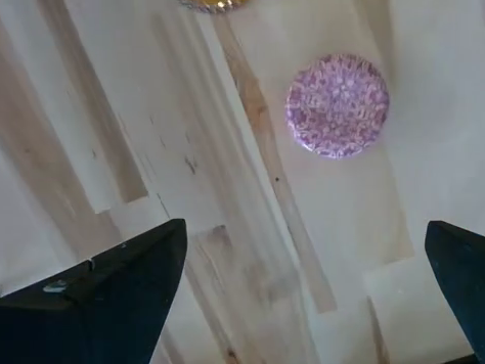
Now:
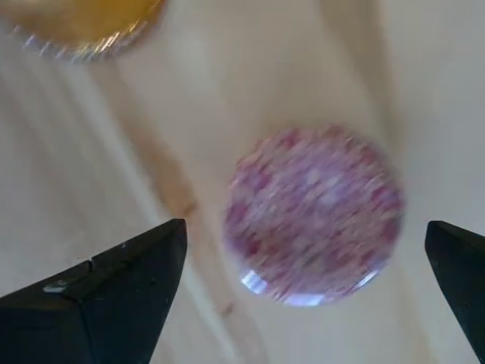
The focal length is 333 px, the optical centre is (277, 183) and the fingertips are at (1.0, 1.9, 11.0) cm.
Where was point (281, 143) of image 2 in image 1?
[321, 61]
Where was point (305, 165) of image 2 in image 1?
[334, 73]
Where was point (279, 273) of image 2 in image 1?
[315, 134]
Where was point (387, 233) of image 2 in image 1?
[377, 118]
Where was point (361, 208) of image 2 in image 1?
[364, 101]
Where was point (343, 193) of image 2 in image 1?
[355, 92]
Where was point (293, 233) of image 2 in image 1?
[325, 112]
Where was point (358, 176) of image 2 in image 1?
[363, 82]
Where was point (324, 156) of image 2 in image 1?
[345, 69]
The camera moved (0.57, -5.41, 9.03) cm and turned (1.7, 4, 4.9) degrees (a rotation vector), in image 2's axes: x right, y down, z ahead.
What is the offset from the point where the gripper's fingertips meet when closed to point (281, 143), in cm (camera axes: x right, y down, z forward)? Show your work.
Same point in image 1: (321, 61)
Lens distortion: small
Without the rotation = (321, 61) rotated by (-1.7, -4, -4.9) degrees = (287, 70)
Shift in y = 70 - 143 = -73 px
Pixels from centre = 70 - 183 = -113 px
Depth = (focal length * move down - pixels from centre * move ahead) / shift = (333 * (-5.41) - (-113) * 9.03) / (-73) = (-1801.53 - (-1020.39)) / (-73) = -781.14 / (-73) = 10.7 cm
Right of the camera = (x - centre x) * depth / focal length = (281 - 277) * 10.7 / 333 = 0.1 cm
Down from the camera = (y - centre y) * depth / focal length = (143 - 183) * 10.7 / 333 = -1.3 cm
Offset = (right, down, depth) - fingertips = (0.1, -1.3, 10.7) - (1.0, 1.9, 11.0) = (-0.9, -3.2, -0.3) cm
Is that point where the fingertips would close? no
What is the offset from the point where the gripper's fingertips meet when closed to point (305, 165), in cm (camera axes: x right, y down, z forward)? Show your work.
Same point in image 1: (334, 73)
Lens distortion: small
Without the rotation = (334, 73) rotated by (-1.7, -4, -4.9) degrees = (301, 81)
Shift in y = 81 - 165 = -84 px
Pixels from centre = 81 - 183 = -102 px
Depth = (focal length * move down - pixels from centre * move ahead) / shift = (333 * (-5.41) - (-102) * 9.03) / (-84) = (-1801.53 - (-921.06)) / (-84) = -880.47 / (-84) = 10.5 cm
Right of the camera = (x - centre x) * depth / focal length = (305 - 277) * 10.5 / 333 = 0.9 cm
Down from the camera = (y - centre y) * depth / focal length = (165 - 183) * 10.5 / 333 = -0.6 cm
Offset = (right, down, depth) - fingertips = (0.9, -0.6, 10.5) - (1.0, 1.9, 11.0) = (-0.1, -2.5, -0.5) cm
Is that point where the fingertips would close? no
